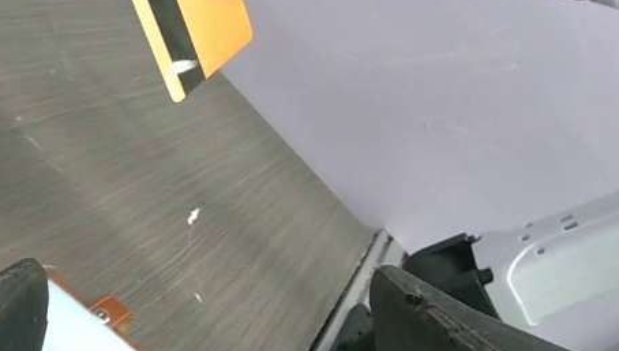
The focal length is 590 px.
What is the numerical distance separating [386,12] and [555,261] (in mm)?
398

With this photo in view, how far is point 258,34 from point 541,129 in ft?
1.16

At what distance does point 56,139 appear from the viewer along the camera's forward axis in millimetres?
440

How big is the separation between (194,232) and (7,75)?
0.653 feet

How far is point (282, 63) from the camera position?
0.77 meters

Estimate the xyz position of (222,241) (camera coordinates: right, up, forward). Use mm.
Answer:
(-78, -58, 515)

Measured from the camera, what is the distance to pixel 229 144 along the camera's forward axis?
0.65 meters

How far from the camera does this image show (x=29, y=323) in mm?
124

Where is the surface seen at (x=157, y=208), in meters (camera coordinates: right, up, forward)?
(-0.127, -0.027, 0.477)

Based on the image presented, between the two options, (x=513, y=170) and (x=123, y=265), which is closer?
(x=123, y=265)

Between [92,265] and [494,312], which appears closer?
[92,265]

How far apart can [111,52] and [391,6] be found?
0.33m

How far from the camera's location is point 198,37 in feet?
0.67

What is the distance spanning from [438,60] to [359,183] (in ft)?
0.58

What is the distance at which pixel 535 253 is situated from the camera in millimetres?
427

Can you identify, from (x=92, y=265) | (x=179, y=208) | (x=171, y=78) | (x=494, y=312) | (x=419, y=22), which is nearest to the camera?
(x=171, y=78)

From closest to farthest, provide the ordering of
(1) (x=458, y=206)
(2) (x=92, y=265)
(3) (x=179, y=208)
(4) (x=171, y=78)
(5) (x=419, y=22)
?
(4) (x=171, y=78) < (2) (x=92, y=265) < (3) (x=179, y=208) < (5) (x=419, y=22) < (1) (x=458, y=206)

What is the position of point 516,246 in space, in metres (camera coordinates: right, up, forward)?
(0.142, -0.050, 0.437)

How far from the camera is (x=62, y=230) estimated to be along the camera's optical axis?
383mm

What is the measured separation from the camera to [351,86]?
2.479ft

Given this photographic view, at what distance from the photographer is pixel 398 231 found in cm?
79.4

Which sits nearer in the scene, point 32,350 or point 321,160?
point 32,350
